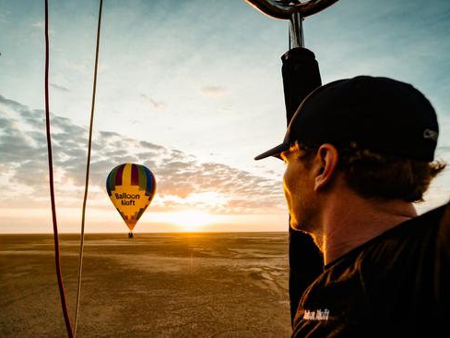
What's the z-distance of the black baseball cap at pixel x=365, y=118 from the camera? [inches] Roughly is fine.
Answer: 20in.
